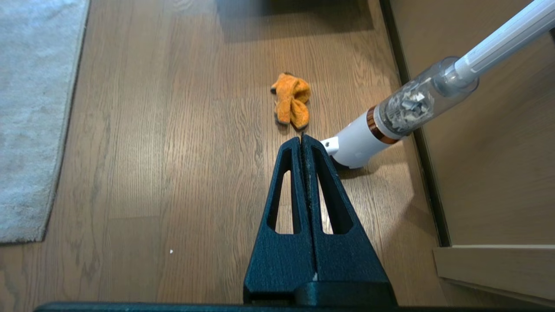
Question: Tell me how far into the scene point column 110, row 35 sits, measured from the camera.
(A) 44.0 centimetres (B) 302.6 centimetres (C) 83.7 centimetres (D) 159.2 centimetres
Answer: (C) 83.7 centimetres

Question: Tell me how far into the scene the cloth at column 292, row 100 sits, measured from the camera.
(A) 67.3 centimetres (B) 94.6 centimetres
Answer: (A) 67.3 centimetres

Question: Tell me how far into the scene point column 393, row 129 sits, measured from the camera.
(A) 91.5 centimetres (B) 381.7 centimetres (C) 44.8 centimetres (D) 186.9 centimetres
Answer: (C) 44.8 centimetres

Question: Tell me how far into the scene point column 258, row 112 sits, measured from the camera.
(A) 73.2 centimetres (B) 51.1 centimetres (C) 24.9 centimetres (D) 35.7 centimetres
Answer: (A) 73.2 centimetres

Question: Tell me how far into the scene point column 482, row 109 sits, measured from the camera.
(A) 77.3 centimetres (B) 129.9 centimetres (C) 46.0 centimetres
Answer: (C) 46.0 centimetres

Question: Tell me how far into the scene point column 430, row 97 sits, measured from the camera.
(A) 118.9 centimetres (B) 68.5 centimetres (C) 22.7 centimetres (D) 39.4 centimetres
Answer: (D) 39.4 centimetres

